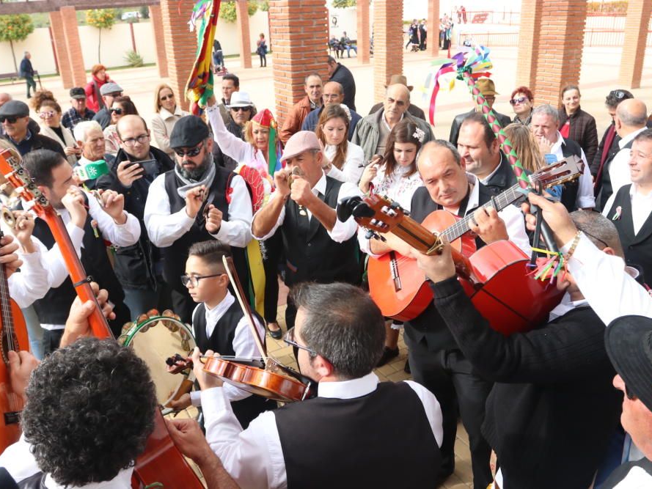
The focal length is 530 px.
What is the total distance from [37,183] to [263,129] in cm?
288

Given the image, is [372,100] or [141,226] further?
[372,100]

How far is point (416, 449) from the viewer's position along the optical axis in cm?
197

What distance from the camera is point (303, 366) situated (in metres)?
2.08

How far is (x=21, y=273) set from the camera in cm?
319

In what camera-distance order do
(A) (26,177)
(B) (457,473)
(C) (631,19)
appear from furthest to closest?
1. (C) (631,19)
2. (B) (457,473)
3. (A) (26,177)

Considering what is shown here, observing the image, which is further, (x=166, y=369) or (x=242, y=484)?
(x=166, y=369)

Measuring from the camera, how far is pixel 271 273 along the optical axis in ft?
16.9

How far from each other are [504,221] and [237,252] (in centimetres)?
216

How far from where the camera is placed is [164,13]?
1204 cm

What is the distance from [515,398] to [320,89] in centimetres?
581

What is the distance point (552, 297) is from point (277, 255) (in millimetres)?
3084

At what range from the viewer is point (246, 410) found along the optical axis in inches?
121

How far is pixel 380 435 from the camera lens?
1904mm

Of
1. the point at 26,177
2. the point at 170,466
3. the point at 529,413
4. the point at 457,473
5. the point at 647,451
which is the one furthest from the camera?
the point at 457,473

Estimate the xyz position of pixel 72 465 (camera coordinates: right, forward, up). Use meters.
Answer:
(-0.66, 1.41, -0.58)

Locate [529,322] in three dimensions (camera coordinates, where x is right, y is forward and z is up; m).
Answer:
(0.93, 2.40, -0.36)

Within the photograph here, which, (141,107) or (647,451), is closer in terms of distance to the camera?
(647,451)

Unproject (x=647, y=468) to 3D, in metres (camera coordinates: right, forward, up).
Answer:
(0.90, 1.46, -0.62)

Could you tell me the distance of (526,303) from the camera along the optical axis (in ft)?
7.76

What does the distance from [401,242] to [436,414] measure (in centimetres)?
108

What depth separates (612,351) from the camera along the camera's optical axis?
1.60 metres

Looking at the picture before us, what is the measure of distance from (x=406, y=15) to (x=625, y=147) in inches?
2109
